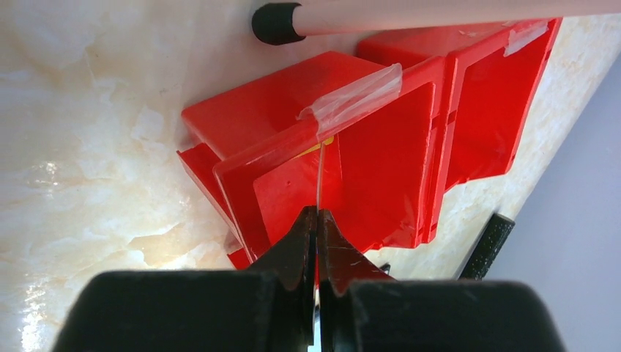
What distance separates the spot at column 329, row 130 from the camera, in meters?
Roughly 0.126 m.
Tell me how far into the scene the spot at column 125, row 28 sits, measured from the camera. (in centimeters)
13.3 cm, roughly.
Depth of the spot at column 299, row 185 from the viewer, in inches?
It's roughly 9.0 in from the lens.
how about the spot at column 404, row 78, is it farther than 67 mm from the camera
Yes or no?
Yes
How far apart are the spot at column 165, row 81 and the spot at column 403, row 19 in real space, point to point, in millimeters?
They're about 112 mm apart.
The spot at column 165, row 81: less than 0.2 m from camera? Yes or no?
Yes
